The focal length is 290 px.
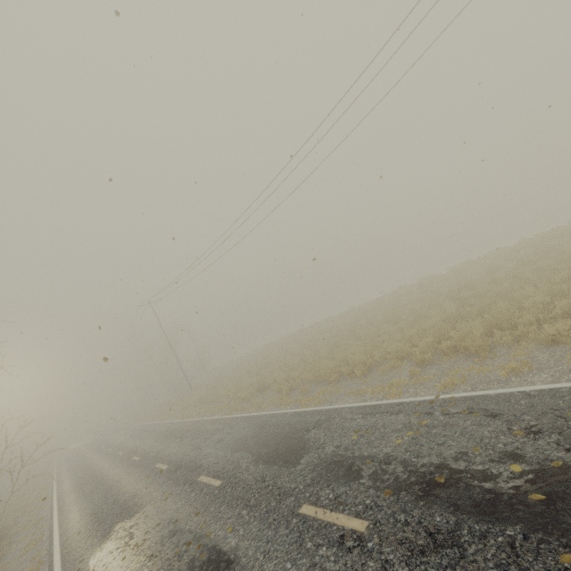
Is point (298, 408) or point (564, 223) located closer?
point (298, 408)

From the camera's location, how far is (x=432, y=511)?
3893 mm

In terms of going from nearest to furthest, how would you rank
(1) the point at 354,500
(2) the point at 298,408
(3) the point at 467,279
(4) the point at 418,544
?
(4) the point at 418,544, (1) the point at 354,500, (2) the point at 298,408, (3) the point at 467,279

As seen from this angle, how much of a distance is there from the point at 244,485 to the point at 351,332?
12.7m

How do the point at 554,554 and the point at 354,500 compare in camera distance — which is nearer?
the point at 554,554

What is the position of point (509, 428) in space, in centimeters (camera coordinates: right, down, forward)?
(366, 233, 465)

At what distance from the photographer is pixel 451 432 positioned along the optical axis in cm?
524

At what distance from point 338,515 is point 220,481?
14.8 feet

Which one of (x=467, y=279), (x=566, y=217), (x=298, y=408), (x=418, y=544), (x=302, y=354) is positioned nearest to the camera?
(x=418, y=544)

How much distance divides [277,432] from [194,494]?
2.83 m

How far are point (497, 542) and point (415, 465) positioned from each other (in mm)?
1731

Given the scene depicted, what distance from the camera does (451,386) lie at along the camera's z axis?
6.99 meters

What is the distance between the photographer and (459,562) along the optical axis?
3150mm

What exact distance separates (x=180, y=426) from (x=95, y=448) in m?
17.0

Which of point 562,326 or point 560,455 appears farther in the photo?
point 562,326

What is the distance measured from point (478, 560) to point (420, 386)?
5.16 meters

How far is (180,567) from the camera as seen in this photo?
213 inches

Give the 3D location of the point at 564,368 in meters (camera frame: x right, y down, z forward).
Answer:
(5.62, 1.66, 5.75)

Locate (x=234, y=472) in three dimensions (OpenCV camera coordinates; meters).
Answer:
(-1.44, 5.23, 8.00)

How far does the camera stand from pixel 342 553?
3.97 metres
